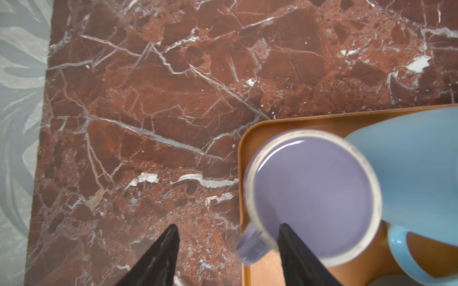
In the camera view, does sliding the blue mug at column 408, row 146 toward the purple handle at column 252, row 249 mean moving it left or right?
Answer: left
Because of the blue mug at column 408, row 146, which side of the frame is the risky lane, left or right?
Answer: right
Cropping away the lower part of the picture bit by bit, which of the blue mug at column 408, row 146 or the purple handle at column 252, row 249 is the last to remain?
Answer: the blue mug
